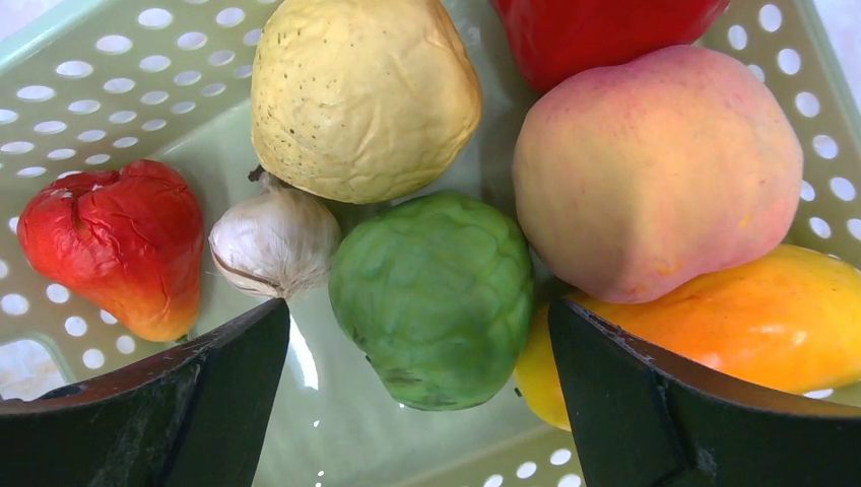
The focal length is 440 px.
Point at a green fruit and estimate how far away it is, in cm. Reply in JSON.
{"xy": [432, 284], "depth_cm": 12.3}
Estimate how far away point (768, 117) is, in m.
0.111
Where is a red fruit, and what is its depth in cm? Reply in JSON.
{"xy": [112, 222], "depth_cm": 15.0}
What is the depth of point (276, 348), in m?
0.134
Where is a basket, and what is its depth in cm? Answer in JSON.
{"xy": [127, 71], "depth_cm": 14.0}
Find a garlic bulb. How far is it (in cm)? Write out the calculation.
Position in the image: (276, 233)
Edges: (236, 205), (320, 284)
Size in the image = sqrt((320 - 236)^2 + (284 - 205)^2) = 115 px
Actual size ≈ 4.2 cm
Depth = focal length * actual size / size in the image = 440 * 4.2 / 115 = 16.1 cm
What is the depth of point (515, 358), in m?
0.139
